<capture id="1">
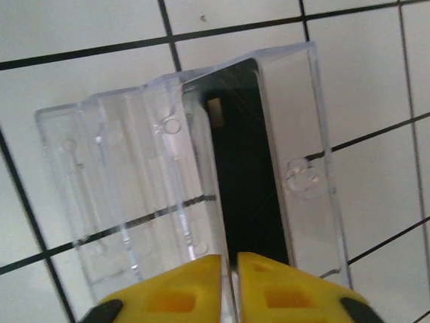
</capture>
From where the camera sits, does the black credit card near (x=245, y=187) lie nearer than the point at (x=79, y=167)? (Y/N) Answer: Y
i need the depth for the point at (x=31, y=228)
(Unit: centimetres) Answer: 15.9 cm
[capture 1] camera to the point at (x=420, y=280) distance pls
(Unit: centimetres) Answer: 28.4 cm
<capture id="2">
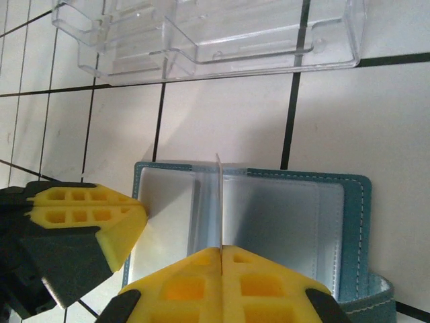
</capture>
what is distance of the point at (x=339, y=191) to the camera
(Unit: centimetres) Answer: 11.4 cm
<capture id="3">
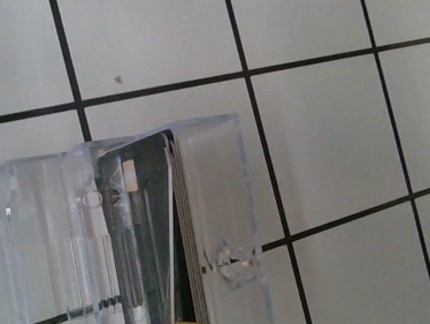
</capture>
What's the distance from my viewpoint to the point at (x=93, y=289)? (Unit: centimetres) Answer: 21.6 cm
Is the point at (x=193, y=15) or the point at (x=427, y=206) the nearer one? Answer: The point at (x=193, y=15)
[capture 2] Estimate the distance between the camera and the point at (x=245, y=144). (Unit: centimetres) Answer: 15.1 cm
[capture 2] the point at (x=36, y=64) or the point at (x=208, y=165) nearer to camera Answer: The point at (x=208, y=165)
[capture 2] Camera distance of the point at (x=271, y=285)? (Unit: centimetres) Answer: 7.1 cm
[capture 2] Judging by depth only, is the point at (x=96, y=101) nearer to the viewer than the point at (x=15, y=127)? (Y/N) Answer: Y
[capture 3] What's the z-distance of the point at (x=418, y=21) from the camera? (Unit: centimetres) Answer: 33.5 cm
